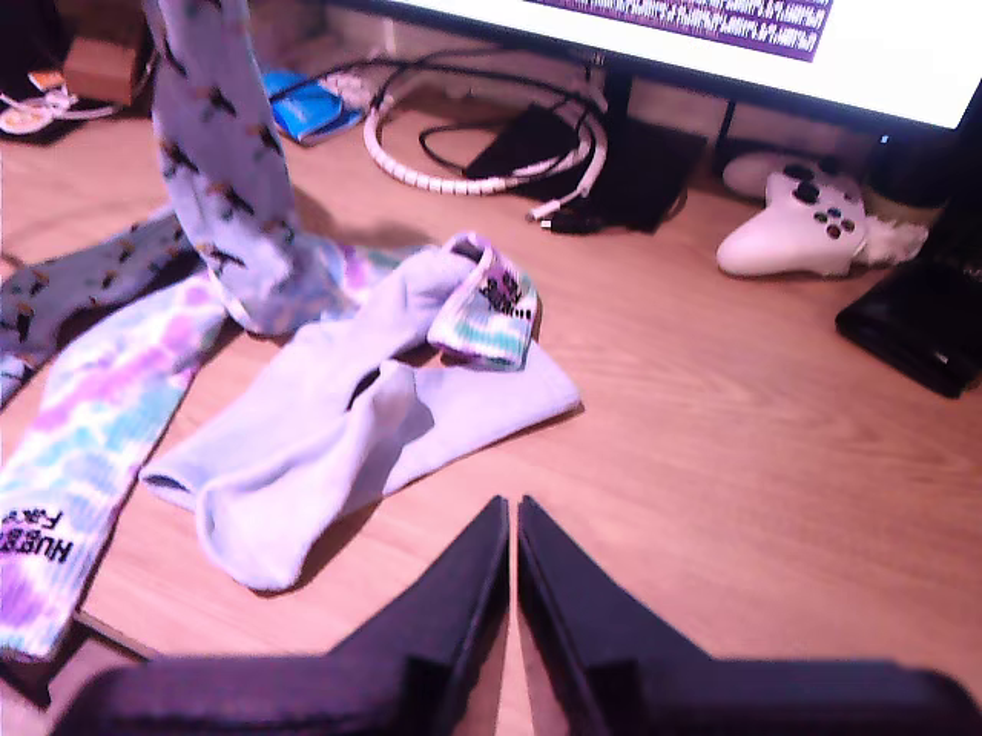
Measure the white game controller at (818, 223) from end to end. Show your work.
Real size ≈ 8.9 cm
Edges: (743, 223), (866, 223)
Size in pixels = 866 - 743 = 123 px
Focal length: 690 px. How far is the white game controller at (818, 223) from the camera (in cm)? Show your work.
Distance from the camera = focal length · real size / size in pixels = 690 · 8.9 / 123 = 49.9 cm
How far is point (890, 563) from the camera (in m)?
0.368
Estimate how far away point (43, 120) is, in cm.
63.6
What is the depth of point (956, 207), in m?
0.534
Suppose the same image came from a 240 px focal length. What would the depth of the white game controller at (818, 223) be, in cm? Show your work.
Distance from the camera = focal length · real size / size in pixels = 240 · 8.9 / 123 = 17.4 cm
